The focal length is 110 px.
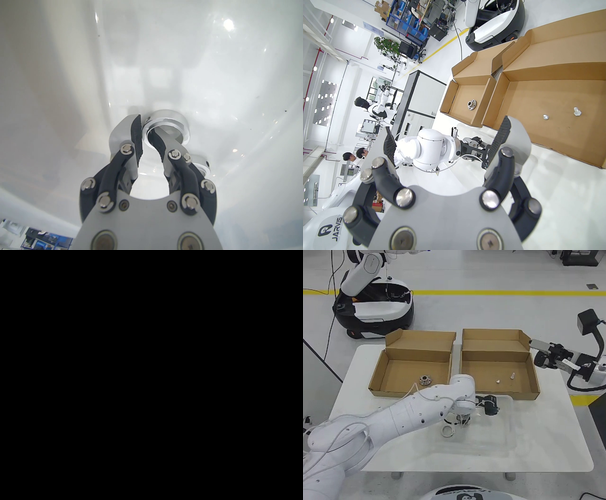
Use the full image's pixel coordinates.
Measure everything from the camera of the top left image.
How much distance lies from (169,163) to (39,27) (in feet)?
0.45

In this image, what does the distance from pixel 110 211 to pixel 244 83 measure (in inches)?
4.94

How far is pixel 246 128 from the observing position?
0.11 metres

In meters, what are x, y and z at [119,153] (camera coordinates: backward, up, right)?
(-0.084, -0.020, -0.021)

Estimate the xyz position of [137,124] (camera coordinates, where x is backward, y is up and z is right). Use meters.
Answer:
(-0.113, 0.002, -0.011)

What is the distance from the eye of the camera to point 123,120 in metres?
0.11

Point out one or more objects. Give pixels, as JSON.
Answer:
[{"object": "metal ring", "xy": [170, 116]}]

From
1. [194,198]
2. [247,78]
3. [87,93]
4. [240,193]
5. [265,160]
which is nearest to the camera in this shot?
[194,198]

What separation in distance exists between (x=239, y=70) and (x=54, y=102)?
6.00 inches

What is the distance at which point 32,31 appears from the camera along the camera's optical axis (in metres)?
0.07

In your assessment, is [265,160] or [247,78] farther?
[265,160]

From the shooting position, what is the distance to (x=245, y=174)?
15.8 cm

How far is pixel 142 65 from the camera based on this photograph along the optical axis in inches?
3.48

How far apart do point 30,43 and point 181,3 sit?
10.3 cm

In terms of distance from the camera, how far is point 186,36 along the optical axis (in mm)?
73

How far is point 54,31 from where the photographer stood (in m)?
0.08

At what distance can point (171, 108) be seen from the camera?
109 mm

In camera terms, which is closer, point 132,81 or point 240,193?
point 132,81
